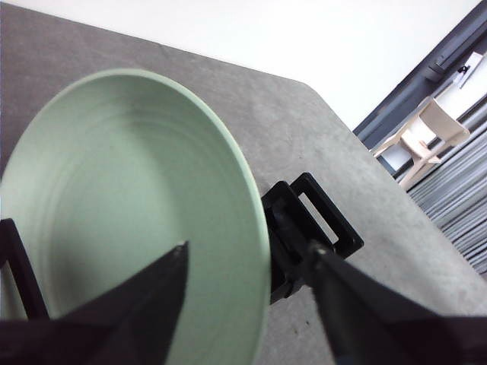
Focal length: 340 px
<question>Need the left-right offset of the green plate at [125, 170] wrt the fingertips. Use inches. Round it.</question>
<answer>left: 3 inches</answer>
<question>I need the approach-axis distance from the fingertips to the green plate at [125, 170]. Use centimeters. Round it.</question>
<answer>about 8 centimeters</answer>
